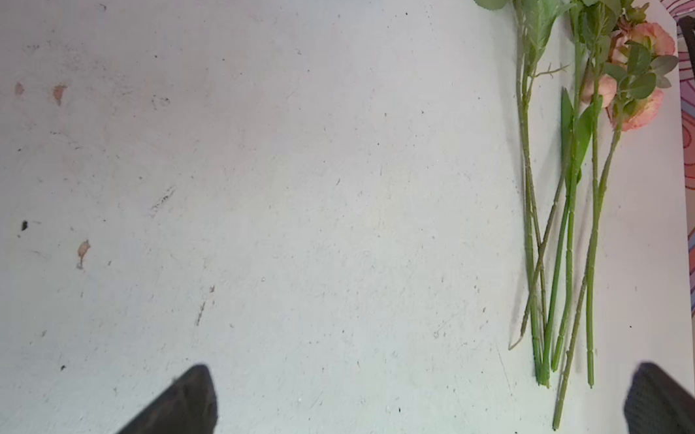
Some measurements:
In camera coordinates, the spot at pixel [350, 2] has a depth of 28.2cm.
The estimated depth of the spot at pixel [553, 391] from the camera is 40.3cm.
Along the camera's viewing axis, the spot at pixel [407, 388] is 30.7cm out.
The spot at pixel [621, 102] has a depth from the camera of 44.7cm.
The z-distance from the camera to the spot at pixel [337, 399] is 27.7cm.
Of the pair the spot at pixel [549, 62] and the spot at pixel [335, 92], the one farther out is the spot at pixel [549, 62].
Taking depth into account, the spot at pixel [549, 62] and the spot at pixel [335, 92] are 28.1cm apart.
